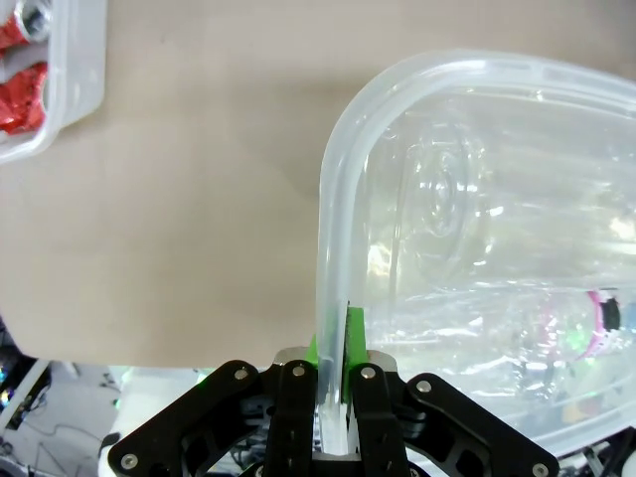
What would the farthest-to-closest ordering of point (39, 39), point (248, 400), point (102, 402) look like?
point (102, 402) → point (39, 39) → point (248, 400)

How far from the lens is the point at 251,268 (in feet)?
1.09

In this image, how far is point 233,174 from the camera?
295 mm

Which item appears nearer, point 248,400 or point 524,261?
point 248,400

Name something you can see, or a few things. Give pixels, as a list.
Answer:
- bottles [496,247]
- red cans [20,84]

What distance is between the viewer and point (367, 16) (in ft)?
0.80

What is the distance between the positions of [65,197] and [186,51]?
0.19 m

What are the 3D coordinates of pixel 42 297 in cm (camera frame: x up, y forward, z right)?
(-6.5, 34.1, -33.3)

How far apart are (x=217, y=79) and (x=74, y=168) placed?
16.5 centimetres

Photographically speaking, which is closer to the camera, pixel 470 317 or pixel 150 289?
pixel 470 317

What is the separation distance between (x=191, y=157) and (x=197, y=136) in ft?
0.06

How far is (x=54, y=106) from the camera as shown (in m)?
0.17

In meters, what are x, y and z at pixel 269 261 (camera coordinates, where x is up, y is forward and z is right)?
(-0.017, 0.329, -0.044)

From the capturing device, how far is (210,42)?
9.78 inches

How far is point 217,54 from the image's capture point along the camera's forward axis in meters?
0.25

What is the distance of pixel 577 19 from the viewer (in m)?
0.23

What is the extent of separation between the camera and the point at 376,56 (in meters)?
0.26

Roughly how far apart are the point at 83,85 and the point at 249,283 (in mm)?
237
